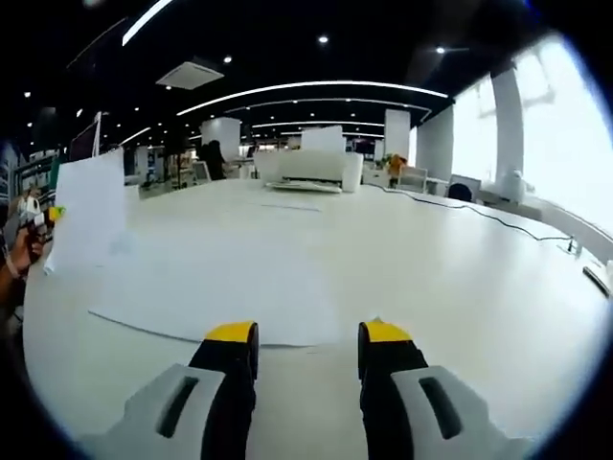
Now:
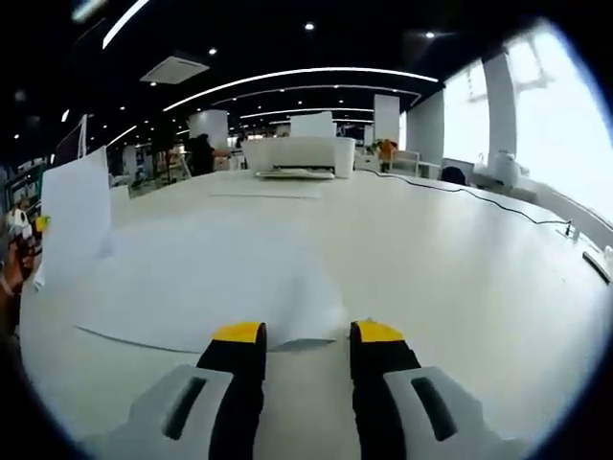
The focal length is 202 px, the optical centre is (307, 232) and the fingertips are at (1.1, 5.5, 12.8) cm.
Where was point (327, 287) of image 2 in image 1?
[328, 295]
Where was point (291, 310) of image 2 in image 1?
[291, 312]
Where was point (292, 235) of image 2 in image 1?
[300, 244]
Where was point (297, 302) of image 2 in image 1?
[298, 306]
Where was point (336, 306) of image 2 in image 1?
[335, 312]
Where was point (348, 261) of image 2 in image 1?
[350, 271]
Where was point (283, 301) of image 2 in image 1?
[284, 304]
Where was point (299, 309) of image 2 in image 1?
[299, 312]
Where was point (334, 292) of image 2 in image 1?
[335, 300]
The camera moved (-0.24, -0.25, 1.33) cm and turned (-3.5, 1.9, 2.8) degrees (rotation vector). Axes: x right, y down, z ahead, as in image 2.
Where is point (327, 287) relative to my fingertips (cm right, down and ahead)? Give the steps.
Match in image 1: (328, 295)
Lens distortion: small
With the camera's turn undone = (328, 295) rotated by (3.5, -1.9, -2.8) degrees = (324, 281)
Shift in y = 281 - 287 = -6 px, too small to triangulate
Depth ≈ 15.9 cm
Right of the camera ≈ 1.6 cm
Down from the camera ≈ 4.5 cm
Offset = (right, down, depth) - fingertips = (1.6, 4.5, 15.9) - (1.1, 5.5, 12.8) = (0.5, -1.0, 3.1) cm
Would closing now pinch that exact spot? no
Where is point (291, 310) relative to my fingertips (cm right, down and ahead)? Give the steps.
Match in image 1: (291, 312)
Lens distortion: small
With the camera's turn undone = (291, 312) rotated by (3.5, -1.9, -2.8) degrees = (288, 299)
Shift in y = 299 - 310 = -11 px
Pixels from centre = 299 - 232 = 67 px
Depth = (focal length × move down - pixels from centre × move ahead) / shift = (202 × (-0.25) - 67 × 1.33) / (-11) = (-50.5 - 89.11) / (-11) = -139.61 / (-11) = 12.7 cm
Right of the camera ≈ -1.0 cm
Down from the camera ≈ 5.1 cm
Offset = (right, down, depth) - fingertips = (-1.0, 5.1, 12.7) - (1.1, 5.5, 12.8) = (-2.1, -0.4, -0.1) cm
Would closing now pinch that exact spot? maybe
